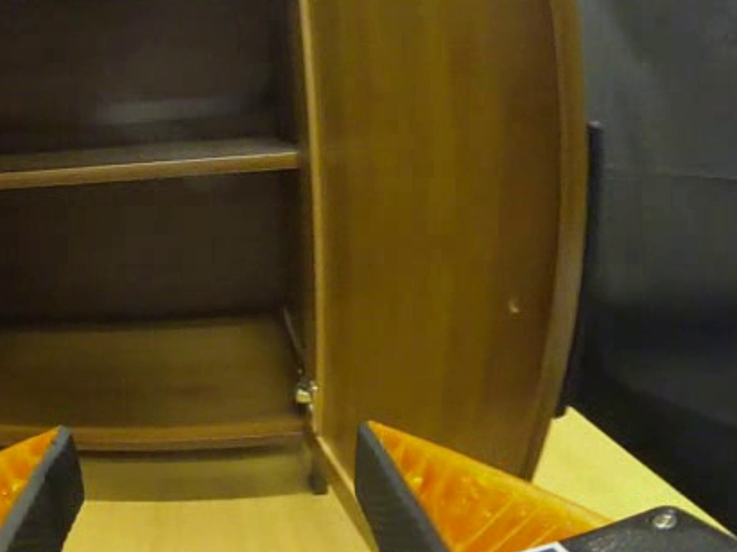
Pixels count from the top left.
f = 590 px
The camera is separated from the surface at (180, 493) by 56 centimetres.
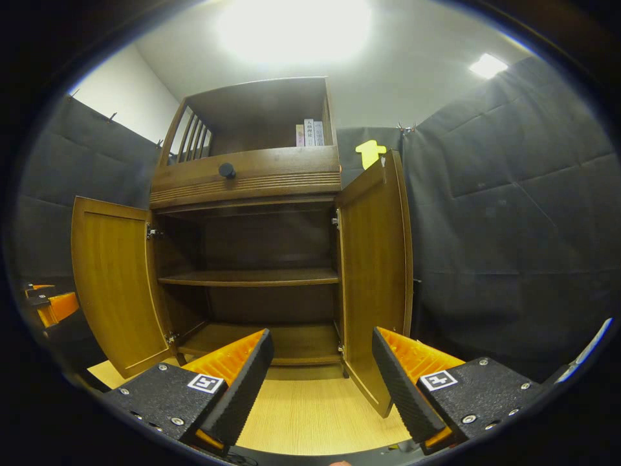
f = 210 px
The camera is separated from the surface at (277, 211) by 74 centimetres.
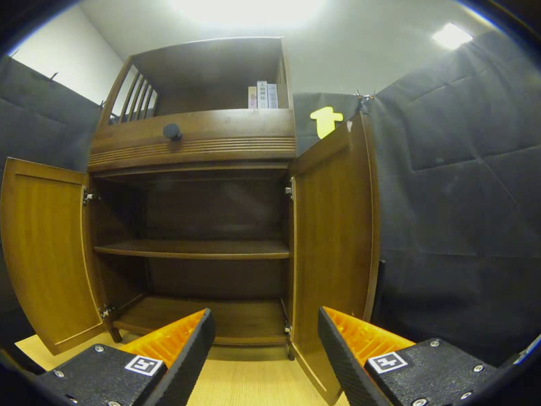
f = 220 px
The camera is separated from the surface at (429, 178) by 68 centimetres.
